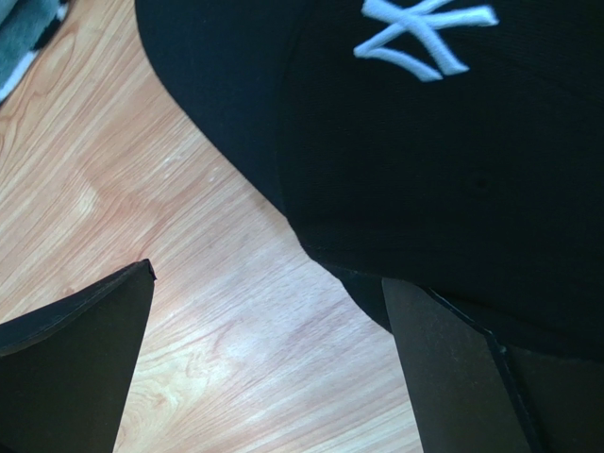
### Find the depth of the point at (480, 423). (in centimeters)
8.6

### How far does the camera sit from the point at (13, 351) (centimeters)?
6.8

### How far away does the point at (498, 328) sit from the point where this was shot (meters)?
0.089

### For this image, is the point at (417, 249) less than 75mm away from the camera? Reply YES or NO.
NO.

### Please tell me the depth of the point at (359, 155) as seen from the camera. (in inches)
6.0

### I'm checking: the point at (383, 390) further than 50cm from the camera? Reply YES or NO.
NO.

